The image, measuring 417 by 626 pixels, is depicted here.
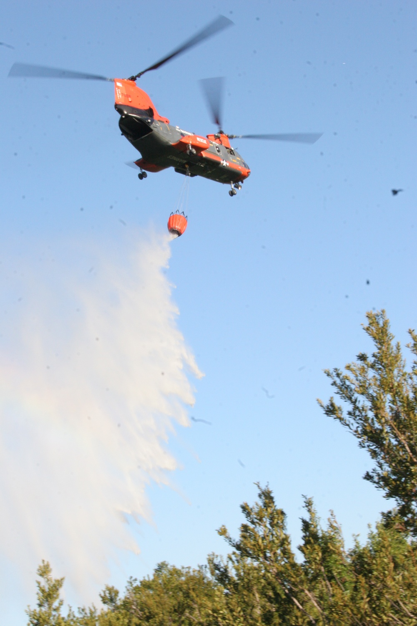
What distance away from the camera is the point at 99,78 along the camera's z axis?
24531mm

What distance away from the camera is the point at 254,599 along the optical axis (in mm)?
22125

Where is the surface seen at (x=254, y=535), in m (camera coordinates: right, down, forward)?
(1.64, 7.92, 20.22)

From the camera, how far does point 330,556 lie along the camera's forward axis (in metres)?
21.1

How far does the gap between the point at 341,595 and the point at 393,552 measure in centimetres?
301

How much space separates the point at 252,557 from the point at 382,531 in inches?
202

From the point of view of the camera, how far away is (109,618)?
135 feet

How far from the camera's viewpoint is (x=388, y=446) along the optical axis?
75.6ft

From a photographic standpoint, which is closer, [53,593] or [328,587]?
[328,587]

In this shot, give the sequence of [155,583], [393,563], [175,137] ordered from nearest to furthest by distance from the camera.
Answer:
[393,563]
[175,137]
[155,583]

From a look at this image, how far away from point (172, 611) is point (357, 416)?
28751mm

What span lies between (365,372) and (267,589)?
959 cm

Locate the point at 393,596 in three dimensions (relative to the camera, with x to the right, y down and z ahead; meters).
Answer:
(5.47, 8.36, 16.78)

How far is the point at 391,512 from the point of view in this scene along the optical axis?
22.7 meters

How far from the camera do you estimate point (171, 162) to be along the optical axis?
28234 millimetres

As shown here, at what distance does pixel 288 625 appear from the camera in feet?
65.7

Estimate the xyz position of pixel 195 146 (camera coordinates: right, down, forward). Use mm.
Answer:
(-640, -8119, 27688)

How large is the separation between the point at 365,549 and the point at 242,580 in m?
6.59

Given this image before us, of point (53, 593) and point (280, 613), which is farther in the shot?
point (53, 593)

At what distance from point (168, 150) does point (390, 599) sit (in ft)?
67.5

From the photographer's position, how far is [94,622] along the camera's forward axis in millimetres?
44344

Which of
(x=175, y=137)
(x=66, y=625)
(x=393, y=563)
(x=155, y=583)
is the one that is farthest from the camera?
(x=155, y=583)
